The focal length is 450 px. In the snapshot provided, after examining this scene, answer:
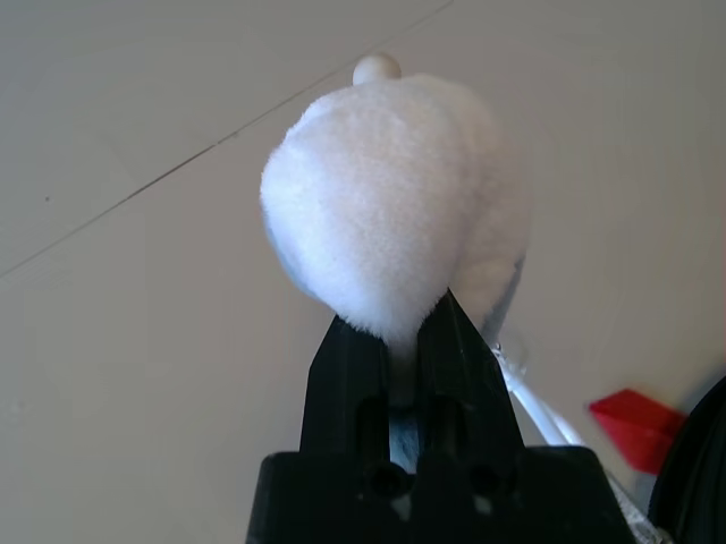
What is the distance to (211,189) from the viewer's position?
291 millimetres

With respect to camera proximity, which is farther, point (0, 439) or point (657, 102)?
point (657, 102)

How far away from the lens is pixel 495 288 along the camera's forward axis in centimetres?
12.2

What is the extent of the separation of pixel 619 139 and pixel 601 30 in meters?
0.136

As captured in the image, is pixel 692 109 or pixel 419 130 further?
pixel 692 109

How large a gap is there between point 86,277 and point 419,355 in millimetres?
241

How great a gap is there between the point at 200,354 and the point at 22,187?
224 millimetres

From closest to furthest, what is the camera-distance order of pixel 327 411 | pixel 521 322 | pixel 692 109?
pixel 327 411 → pixel 521 322 → pixel 692 109

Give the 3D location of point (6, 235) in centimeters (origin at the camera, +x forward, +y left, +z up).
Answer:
(29.4, 23.6, 2.6)

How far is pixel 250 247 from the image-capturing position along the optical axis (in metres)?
0.256

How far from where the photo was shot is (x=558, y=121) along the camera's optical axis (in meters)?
0.285

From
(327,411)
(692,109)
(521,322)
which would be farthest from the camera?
(692,109)

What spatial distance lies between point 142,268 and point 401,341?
211mm

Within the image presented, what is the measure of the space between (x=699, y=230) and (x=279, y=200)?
0.220 meters

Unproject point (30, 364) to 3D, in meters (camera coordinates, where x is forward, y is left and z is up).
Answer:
(0.228, 0.171, -0.046)

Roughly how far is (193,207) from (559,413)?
235 mm

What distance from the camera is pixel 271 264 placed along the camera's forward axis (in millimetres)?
246

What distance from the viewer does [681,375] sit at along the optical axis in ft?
0.588

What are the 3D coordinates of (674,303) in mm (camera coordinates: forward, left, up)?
(199, -139, -13)

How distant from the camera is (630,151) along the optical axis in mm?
260

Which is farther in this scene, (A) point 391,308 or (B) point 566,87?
(B) point 566,87

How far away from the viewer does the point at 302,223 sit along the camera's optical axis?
9.7 cm

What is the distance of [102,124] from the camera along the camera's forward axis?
14.28 inches
